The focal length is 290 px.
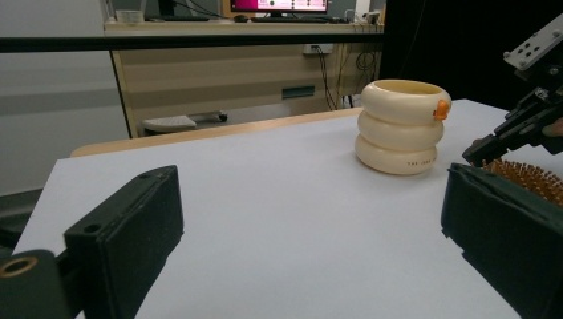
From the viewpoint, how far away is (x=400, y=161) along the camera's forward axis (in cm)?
34.0

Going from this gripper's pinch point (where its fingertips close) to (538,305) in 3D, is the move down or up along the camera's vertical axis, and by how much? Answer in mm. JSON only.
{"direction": "down", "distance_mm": 24}

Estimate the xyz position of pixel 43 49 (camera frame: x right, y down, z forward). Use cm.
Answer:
(-72.0, -33.1, 86.1)

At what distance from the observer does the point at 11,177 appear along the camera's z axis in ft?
4.02

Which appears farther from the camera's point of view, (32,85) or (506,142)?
(32,85)

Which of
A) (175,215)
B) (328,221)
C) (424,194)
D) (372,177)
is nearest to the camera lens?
(175,215)

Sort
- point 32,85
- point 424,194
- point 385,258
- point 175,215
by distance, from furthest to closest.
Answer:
point 32,85 → point 424,194 → point 385,258 → point 175,215

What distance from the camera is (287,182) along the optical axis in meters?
0.34

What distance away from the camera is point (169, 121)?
1.91 metres

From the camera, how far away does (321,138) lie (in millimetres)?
457

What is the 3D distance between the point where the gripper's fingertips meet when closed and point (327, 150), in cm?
30.9

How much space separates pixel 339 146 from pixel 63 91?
1.26 meters

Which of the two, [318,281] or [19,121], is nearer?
[318,281]

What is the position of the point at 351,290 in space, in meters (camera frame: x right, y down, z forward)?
(0.049, 0.094, 0.206)

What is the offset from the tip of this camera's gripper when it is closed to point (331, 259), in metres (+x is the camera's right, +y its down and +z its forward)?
(0.030, 0.073, 0.118)

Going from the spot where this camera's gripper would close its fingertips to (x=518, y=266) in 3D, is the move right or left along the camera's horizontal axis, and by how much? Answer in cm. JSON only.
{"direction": "right", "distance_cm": 4.5}

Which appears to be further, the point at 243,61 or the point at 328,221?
the point at 243,61

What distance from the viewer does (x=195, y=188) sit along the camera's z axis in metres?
0.32

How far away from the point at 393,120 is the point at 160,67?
49.92 inches

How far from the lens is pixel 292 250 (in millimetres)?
240

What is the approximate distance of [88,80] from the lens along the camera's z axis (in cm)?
119.2

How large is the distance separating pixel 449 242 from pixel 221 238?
19.9 cm

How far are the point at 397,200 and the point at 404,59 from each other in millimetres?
1347

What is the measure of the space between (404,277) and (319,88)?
160.3 centimetres

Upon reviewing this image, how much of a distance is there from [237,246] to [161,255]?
170mm

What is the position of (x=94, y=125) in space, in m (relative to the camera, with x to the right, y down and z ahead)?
(-0.832, -0.151, 1.271)

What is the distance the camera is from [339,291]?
0.670 feet
